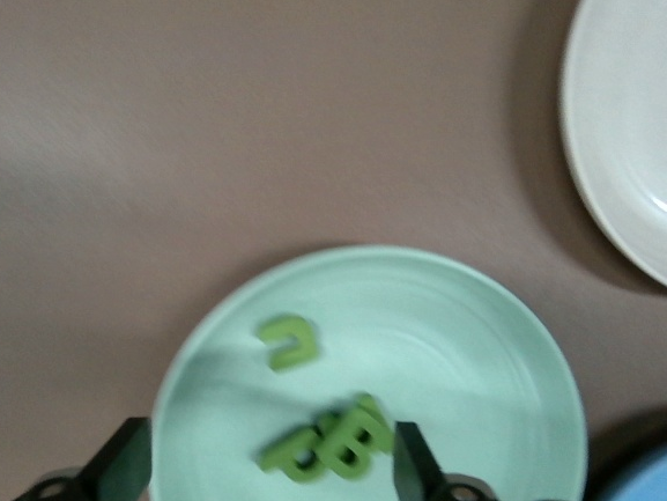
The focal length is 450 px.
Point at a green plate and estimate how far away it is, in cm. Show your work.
Position in the image: (416, 331)
Endpoints: (158, 397), (578, 397)
Size in pixels = 578 - 158 = 420 px
True size ≈ 18.6 cm
Depth = focal length · true size / size in pixels = 450 · 18.6 / 420 = 19.9 cm
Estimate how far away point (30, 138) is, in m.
0.204
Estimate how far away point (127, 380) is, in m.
0.218
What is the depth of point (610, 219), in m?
0.207
